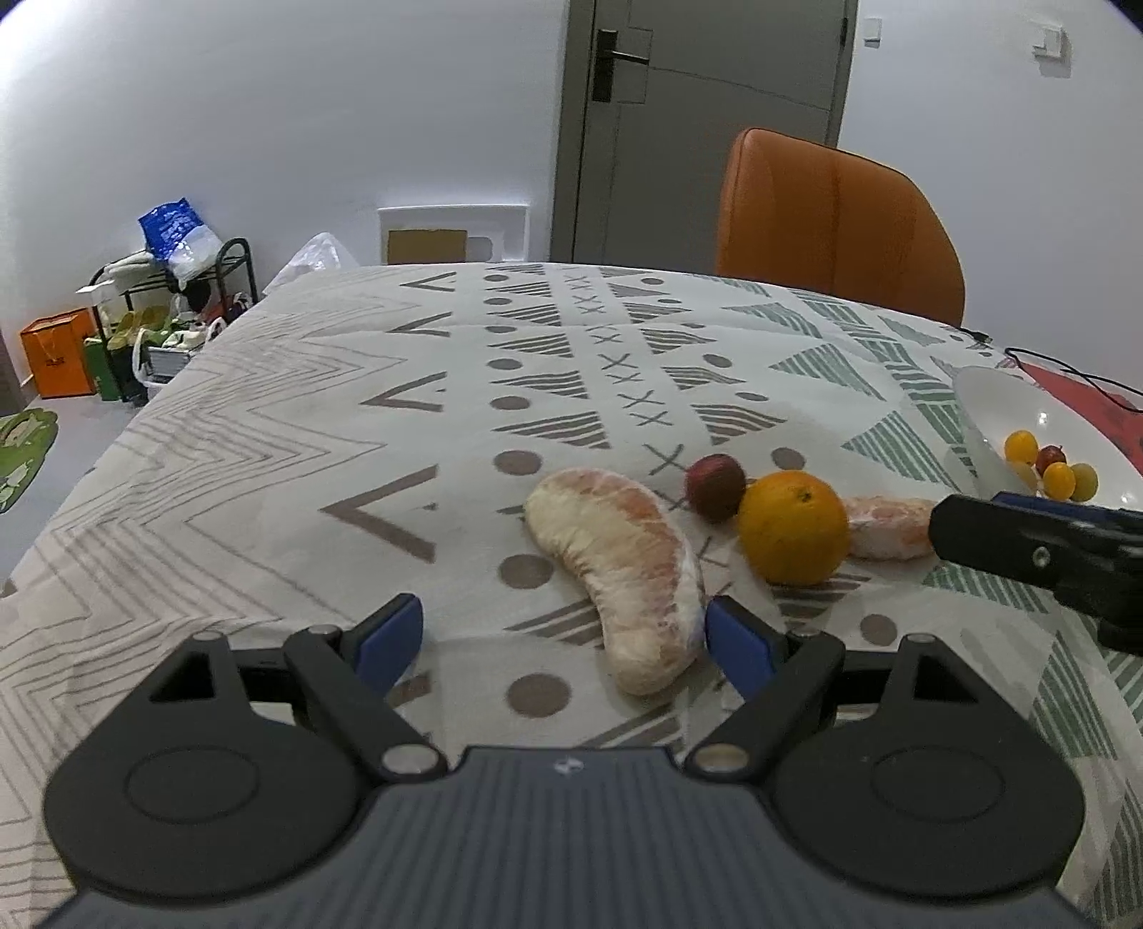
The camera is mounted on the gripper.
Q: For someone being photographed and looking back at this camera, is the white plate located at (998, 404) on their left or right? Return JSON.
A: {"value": "left"}
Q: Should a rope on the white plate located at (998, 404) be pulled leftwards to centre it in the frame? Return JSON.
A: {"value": "yes"}
